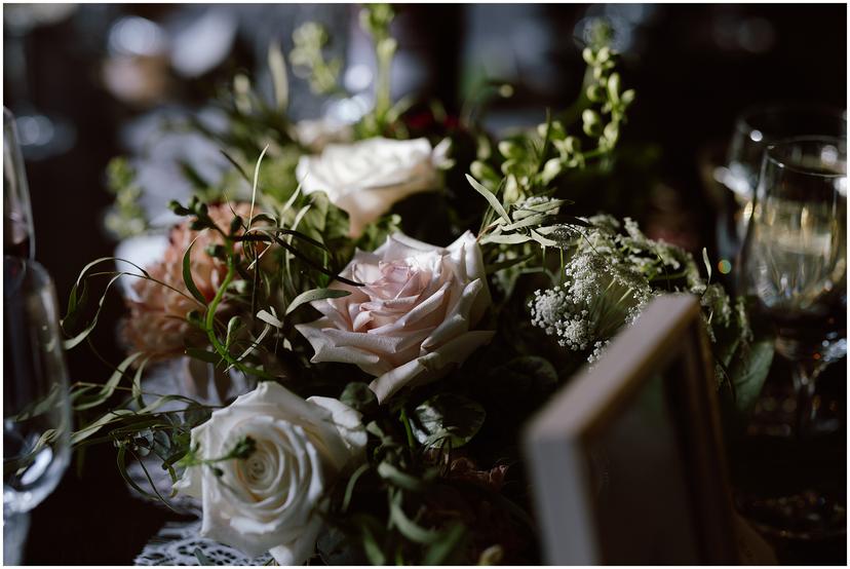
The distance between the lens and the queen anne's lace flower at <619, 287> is 552 mm.
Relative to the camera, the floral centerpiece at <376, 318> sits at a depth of 550 mm.
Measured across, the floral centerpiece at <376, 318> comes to 276 mm.
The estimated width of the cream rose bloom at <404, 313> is 84 mm.
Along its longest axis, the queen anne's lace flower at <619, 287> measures 85 mm.
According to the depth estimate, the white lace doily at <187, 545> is 618 mm from the camera.
